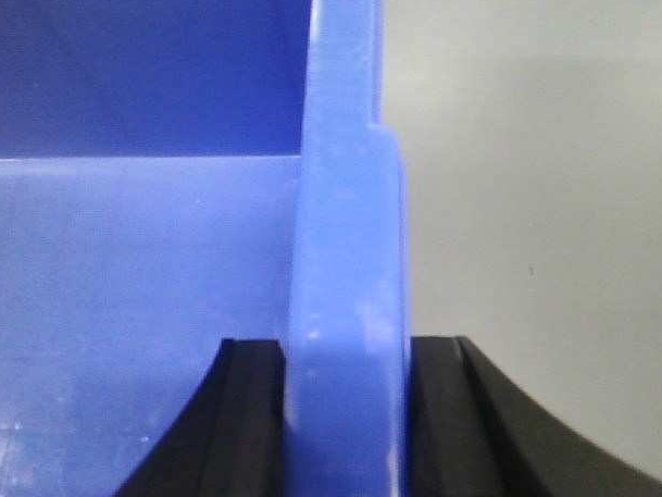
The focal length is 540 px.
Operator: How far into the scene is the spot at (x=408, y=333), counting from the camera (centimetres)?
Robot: 9.9 cm
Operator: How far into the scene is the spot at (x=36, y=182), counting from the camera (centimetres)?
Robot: 32.5 cm
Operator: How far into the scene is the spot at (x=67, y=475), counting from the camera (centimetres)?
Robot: 26.5 cm
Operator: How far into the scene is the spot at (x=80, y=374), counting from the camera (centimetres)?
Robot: 28.1 cm
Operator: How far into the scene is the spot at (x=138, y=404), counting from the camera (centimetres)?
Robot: 27.2 cm
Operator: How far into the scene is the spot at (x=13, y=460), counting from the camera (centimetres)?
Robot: 27.0 cm
